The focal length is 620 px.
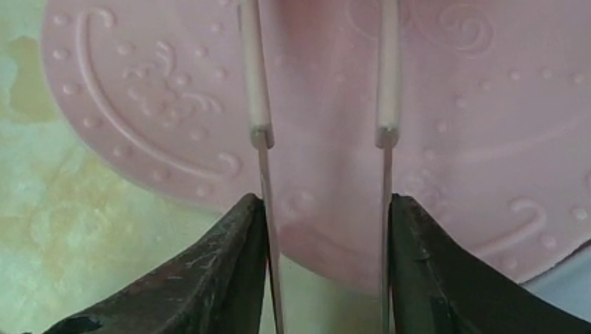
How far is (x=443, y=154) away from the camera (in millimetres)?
178

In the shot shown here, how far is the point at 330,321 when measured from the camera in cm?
17.6

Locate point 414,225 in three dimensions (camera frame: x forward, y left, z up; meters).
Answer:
(0.117, -0.023, -0.011)

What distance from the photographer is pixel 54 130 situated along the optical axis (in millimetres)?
198

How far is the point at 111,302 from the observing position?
8.8 centimetres

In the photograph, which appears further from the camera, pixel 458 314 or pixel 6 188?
pixel 6 188

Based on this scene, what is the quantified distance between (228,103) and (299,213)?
0.141 ft

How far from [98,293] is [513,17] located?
150 mm

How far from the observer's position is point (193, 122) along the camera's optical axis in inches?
7.20

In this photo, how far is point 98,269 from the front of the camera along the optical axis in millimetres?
186

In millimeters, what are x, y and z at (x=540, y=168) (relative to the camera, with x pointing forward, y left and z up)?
(171, -70, 0)

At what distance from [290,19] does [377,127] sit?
4.6 centimetres

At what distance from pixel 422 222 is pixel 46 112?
0.133 m

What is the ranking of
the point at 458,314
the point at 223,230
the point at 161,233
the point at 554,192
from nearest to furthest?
the point at 458,314, the point at 223,230, the point at 554,192, the point at 161,233

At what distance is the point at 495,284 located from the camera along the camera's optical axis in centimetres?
8.9

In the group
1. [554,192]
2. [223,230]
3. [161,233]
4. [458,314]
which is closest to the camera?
[458,314]

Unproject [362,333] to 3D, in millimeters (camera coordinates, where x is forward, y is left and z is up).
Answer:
(174, -19, -46)

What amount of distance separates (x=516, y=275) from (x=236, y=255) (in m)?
0.083

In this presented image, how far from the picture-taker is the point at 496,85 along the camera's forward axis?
0.597 feet

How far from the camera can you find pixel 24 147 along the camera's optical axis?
0.197 m

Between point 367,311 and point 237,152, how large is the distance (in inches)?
2.29

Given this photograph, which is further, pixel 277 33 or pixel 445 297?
pixel 277 33

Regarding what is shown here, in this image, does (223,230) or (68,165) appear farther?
(68,165)
